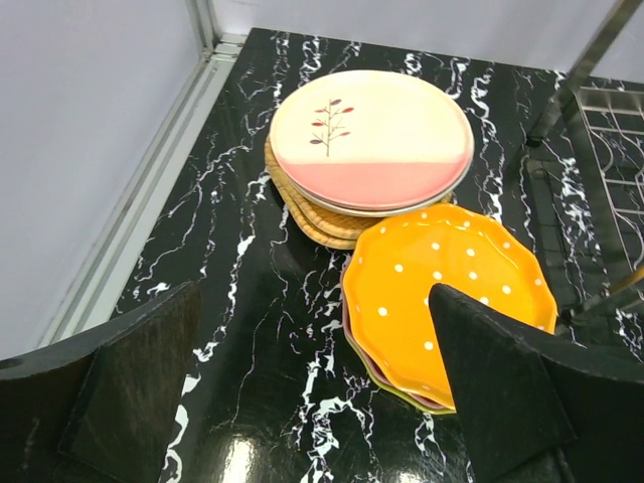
Input: How far back from the lens is pixel (260, 445)? I need it in inches.
Output: Roughly 13.7 inches from the viewpoint.
Input: what depth is pixel (107, 184) at
I need it in inches.
Output: 19.5 inches.
Input: If you measured from the camera, would pixel (335, 328) or pixel (198, 163) be closer?
Output: Pretty sure it's pixel (335, 328).
Input: How far back from the lens is pixel (353, 133)? I need it in inches.
Output: That's 16.4 inches.
Input: Please report the distance between the lens and pixel (49, 67). I need it in inches.
Output: 14.9 inches.
Input: Quick one: depth of pixel (273, 226)? I need it in inches.
Output: Pixel (273, 226) sits about 18.1 inches away.
